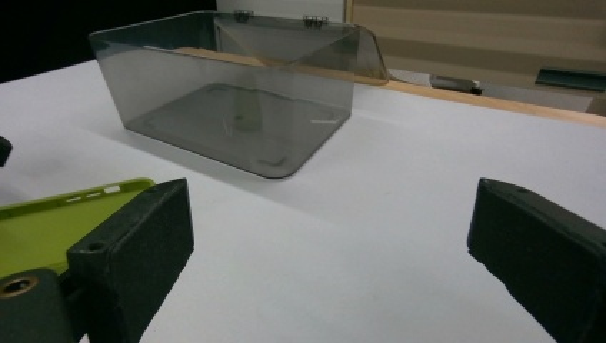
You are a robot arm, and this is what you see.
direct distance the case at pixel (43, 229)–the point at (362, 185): 240 mm.
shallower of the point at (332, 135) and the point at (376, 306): The point at (376, 306).
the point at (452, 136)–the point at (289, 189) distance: 191 mm.
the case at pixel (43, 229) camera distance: 218 mm.
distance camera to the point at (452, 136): 328 mm.
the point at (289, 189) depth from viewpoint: 258 mm.
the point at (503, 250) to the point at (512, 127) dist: 324 mm.
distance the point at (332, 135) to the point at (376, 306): 193 mm.
